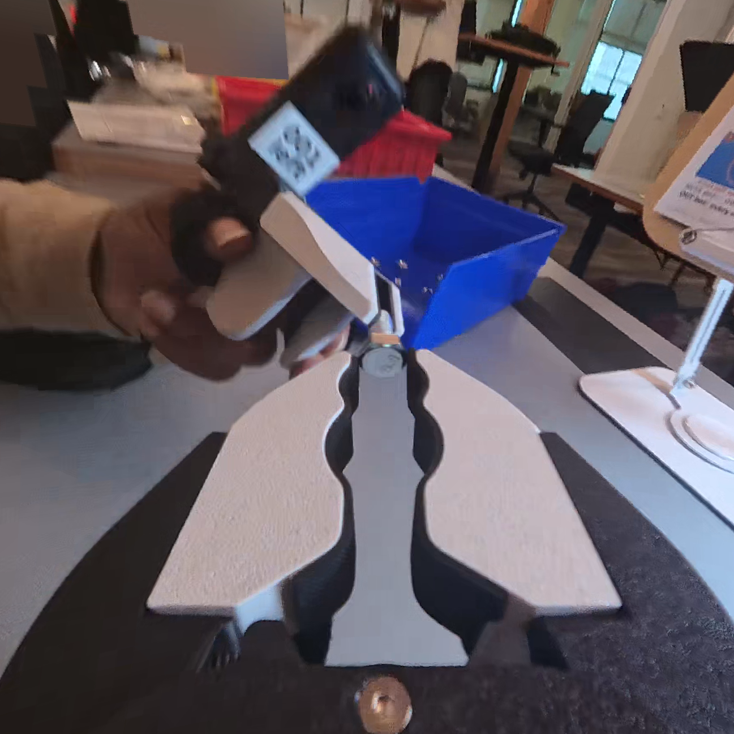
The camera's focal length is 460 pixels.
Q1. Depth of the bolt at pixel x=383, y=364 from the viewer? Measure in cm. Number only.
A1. 13.1

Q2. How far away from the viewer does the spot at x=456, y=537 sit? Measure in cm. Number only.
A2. 7.1

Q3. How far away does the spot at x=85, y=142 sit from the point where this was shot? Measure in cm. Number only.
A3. 71.8

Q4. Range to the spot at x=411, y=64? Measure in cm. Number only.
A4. 251.2

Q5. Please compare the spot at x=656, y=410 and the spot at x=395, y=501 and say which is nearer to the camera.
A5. spot at x=395, y=501

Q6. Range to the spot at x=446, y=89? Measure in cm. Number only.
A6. 261.3

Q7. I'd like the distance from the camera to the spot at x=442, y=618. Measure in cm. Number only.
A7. 7.3

